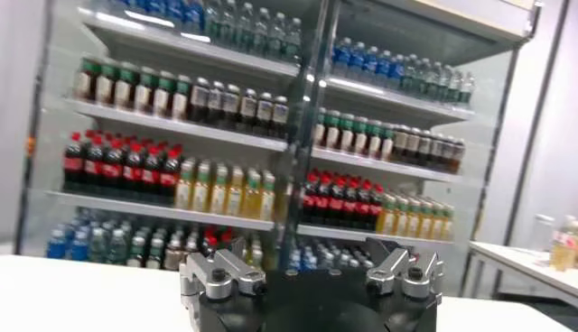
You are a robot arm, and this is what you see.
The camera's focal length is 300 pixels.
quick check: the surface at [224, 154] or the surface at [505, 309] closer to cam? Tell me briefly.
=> The surface at [505, 309], by the look of it.
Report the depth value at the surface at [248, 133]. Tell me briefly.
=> I'd say 1.31 m.
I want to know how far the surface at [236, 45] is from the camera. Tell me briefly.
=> Close to 1.29 m.
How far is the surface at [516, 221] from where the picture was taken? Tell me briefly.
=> The depth is 2.43 m.
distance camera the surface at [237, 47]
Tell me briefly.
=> Approximately 1.29 m.
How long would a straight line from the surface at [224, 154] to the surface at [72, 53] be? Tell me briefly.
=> That's roughly 0.73 m.
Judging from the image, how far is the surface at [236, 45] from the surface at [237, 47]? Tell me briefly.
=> About 0.01 m, straight-line.
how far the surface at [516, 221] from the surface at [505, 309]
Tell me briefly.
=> About 2.22 m, straight-line.
